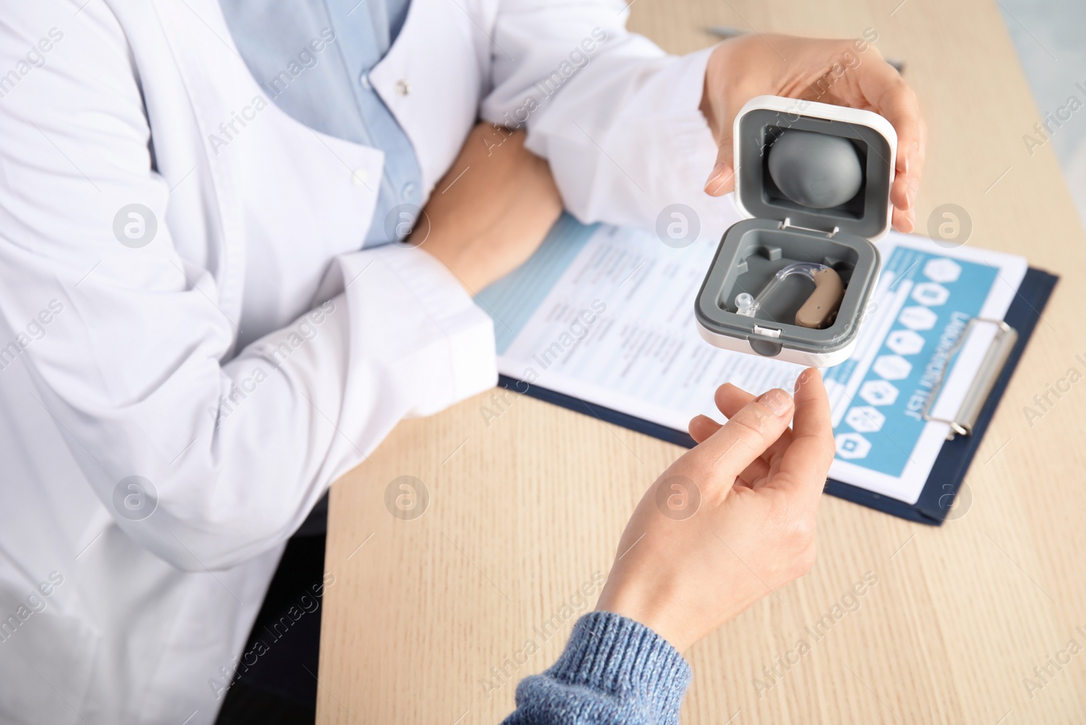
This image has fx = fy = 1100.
So which is further, the open case lid at 827,121 or the metal clipboard clip at 979,380? -> metal clipboard clip
Tell me the distance from the viewpoint to the dark blue clipboard at 946,458. (in cm) Just the number. -> 54.0
How much is the distance from the point at 492,495 to the white hearing aid case at 798,228? (in cm) Just the number. -> 19.8
Estimate depth: the hearing test document at 676,375. (in cm) Just the number. -> 58.7
What is the direct line distance between the metal clipboard clip at 979,380 and the dark blue clipboard at 946,458? (in cm) Just the number. -> 5.2
what depth is the white hearing aid case at 798,228 at
(in cm) Just the number. -> 52.5
Using depth, how far is the open case lid at 827,121 from the hearing test document at 676,375? (in cm) Just the number. -> 16.1
What's the distance from my viewpoint to the point at 492,495? (in cm) Just the number. -> 54.8
